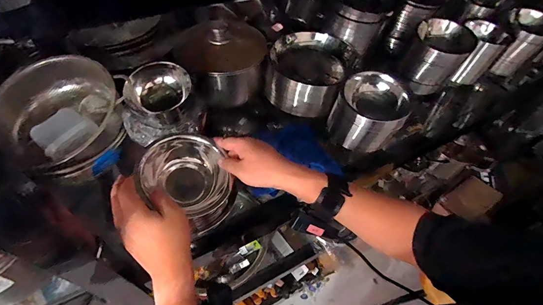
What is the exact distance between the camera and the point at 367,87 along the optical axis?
0.558 meters

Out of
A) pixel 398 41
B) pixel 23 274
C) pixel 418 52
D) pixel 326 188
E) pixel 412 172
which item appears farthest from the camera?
pixel 412 172

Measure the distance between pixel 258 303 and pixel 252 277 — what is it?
46.2cm

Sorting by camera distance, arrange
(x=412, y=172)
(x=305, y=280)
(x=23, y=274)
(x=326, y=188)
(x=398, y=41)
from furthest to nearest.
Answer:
(x=305, y=280)
(x=412, y=172)
(x=398, y=41)
(x=23, y=274)
(x=326, y=188)

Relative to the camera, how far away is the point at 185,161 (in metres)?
0.444

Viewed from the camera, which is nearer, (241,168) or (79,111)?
(241,168)

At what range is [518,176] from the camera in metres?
1.422

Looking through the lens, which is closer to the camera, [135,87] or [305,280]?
[135,87]

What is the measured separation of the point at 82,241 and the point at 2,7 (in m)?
0.442

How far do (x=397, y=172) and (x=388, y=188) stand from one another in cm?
8.4

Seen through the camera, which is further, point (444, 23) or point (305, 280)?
point (305, 280)

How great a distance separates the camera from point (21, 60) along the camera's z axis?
54.3 cm

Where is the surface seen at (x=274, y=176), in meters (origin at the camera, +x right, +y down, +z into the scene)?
(0.004, 0.034, 0.399)

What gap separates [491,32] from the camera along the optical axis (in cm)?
66.7

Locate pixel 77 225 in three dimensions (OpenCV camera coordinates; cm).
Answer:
(-37.9, 14.2, 55.4)

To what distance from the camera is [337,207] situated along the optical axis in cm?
39.8

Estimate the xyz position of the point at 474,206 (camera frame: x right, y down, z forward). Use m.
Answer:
(0.949, 0.251, 1.314)

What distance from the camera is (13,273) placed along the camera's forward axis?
17.94 inches

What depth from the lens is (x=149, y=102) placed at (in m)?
0.495

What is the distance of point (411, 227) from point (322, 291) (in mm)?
1136

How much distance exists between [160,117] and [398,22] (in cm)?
65.5

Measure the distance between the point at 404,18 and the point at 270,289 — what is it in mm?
1142

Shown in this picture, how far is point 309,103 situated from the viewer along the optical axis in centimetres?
64.7
